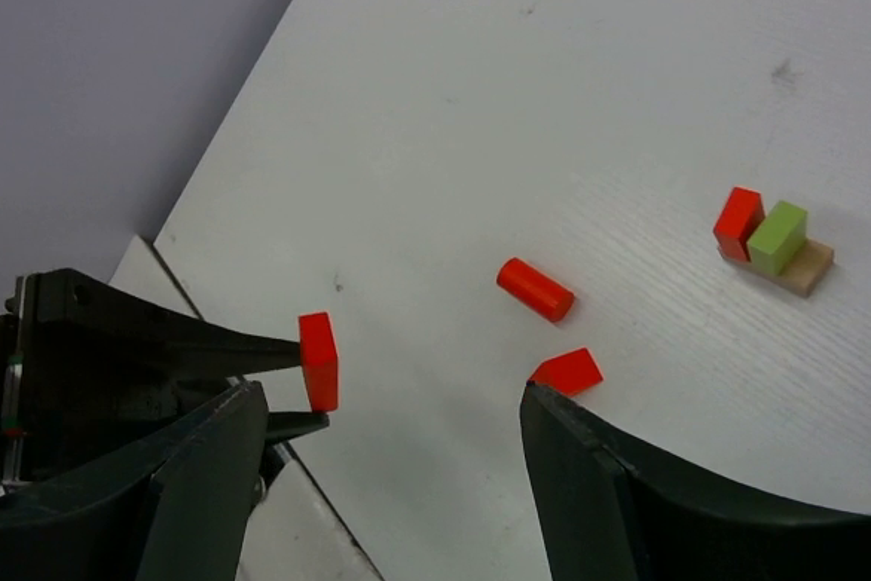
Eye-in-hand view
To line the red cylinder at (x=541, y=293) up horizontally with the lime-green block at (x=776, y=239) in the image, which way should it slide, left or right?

Right.

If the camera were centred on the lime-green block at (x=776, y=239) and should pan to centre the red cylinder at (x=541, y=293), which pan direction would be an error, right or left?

Right.

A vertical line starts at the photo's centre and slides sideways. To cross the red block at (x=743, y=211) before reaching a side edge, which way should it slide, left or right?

Right.

